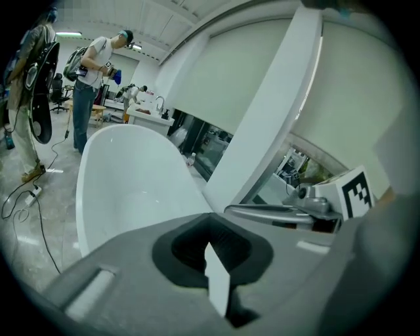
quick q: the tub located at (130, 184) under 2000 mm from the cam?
yep
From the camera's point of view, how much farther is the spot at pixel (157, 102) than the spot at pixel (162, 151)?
around 367 mm
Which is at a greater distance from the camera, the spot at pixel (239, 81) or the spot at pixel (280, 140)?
the spot at pixel (239, 81)
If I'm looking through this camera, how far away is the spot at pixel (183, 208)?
around 686 mm
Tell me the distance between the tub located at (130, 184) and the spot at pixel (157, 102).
around 1232 mm
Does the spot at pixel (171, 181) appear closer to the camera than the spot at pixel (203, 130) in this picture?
yep
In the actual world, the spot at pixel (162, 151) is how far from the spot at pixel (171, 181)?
around 307 mm
